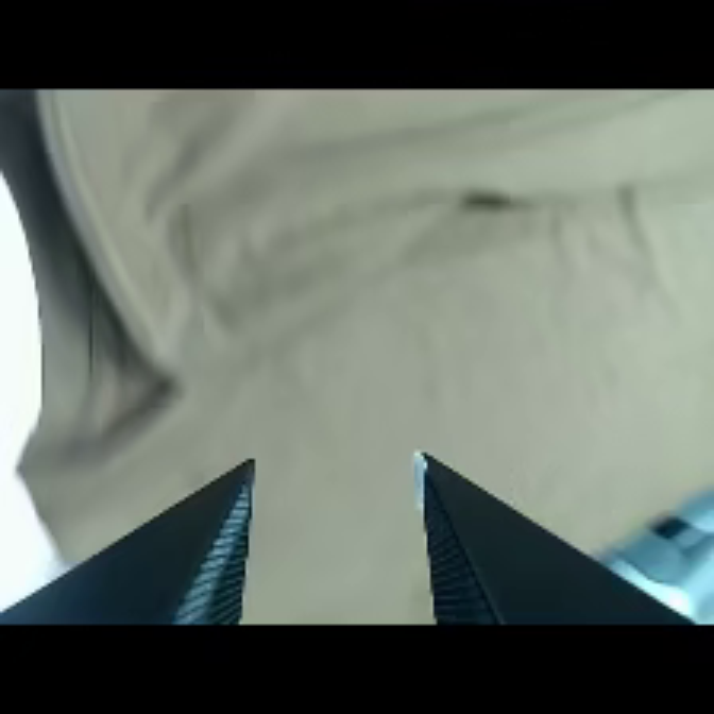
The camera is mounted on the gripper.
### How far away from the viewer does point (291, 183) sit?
32.1cm.

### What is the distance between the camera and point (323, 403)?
35.9cm.

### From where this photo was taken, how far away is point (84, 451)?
29.3cm.

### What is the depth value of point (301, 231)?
32.9cm.

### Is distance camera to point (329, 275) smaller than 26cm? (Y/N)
N.

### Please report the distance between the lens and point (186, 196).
29.4cm.

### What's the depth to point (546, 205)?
41.6cm.

